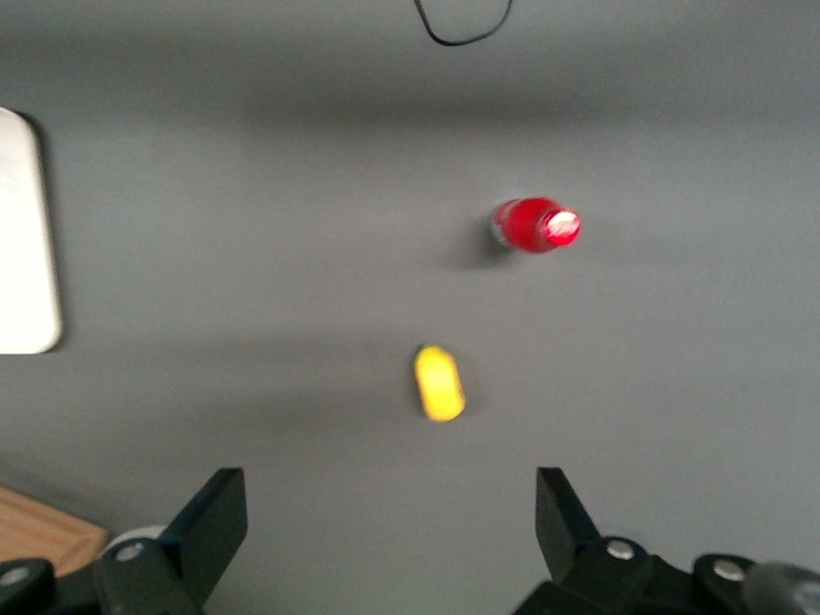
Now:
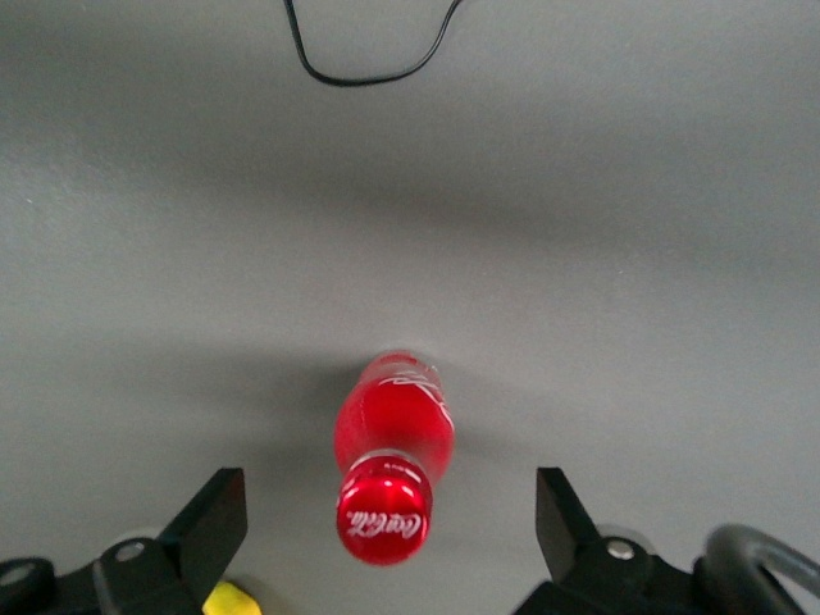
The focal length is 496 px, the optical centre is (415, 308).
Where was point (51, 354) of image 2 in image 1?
[313, 234]
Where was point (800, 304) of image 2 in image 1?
[744, 136]
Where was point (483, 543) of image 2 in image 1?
[570, 305]
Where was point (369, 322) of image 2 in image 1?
[491, 186]
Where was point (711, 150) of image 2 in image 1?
[683, 48]
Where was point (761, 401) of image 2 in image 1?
[724, 199]
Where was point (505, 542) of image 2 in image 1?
[583, 303]
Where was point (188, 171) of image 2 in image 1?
[374, 113]
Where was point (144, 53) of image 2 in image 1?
[336, 44]
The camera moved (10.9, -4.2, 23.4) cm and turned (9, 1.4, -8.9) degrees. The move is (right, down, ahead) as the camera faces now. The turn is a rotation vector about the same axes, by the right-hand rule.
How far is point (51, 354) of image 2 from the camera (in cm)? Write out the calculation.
Match in image 1: (313, 234)
Lens distortion: small
Without the rotation = (313, 234) rotated by (-9, -1.4, 8.9) degrees = (308, 296)
Disparity in x = 308 - 51 = 257 px
Pixels from centre = 308 - 415 = -107 px
Depth = (focal length * move right - pixels from centre * move ahead) / disparity = (496 * 10.9 - (-107) * 23.4) / 257 = (5406.4 - (-2503.8)) / 257 = 7910.2 / 257 = 30.8 cm
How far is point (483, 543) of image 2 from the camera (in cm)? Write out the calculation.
Match in image 1: (570, 305)
Lens distortion: small
Without the rotation = (570, 305) rotated by (-9, -1.4, 8.9) degrees = (552, 406)
Disparity in y = 406 - 543 = -137 px
Pixels from centre = 406 - 308 = 98 px
Depth = (focal length * move down - pixels from centre * move ahead) / disparity = (496 * (-4.2) - 98 * 23.4) / (-137) = (-2083.2 - 2293.2) / (-137) = -4376.4 / (-137) = 31.9 cm
